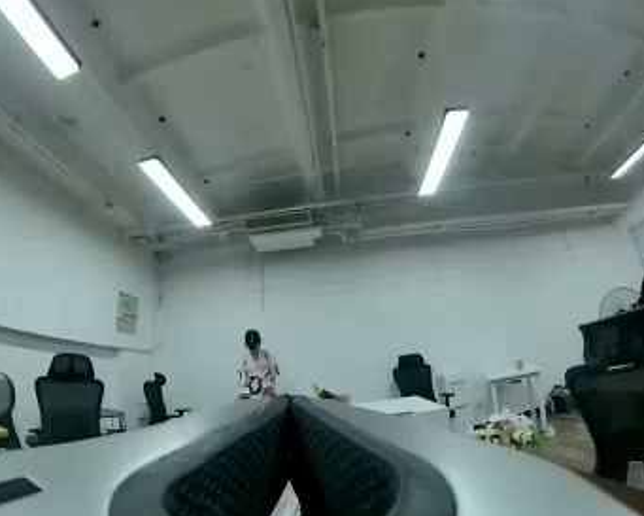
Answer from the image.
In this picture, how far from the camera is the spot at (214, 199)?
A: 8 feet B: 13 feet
B

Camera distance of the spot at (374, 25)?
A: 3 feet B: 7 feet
B

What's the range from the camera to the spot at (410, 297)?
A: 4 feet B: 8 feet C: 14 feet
C

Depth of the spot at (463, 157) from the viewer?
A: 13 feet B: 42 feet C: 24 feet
A

